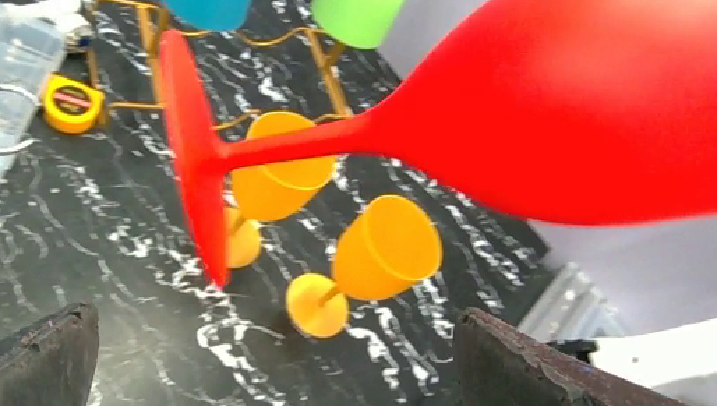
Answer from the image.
**Please report the distance between the lens and the yellow tape measure at (x=71, y=103).
A. 60.6 cm B. 34.9 cm C. 105.3 cm D. 20.1 cm**
A

**Pick the nearer of the spot at pixel (x=533, y=268) and the spot at pixel (x=197, y=50).
A. the spot at pixel (x=533, y=268) B. the spot at pixel (x=197, y=50)**
B

**distance camera the spot at pixel (x=642, y=214)
A. 17.5 cm B. 9.4 cm C. 5.1 cm**
A

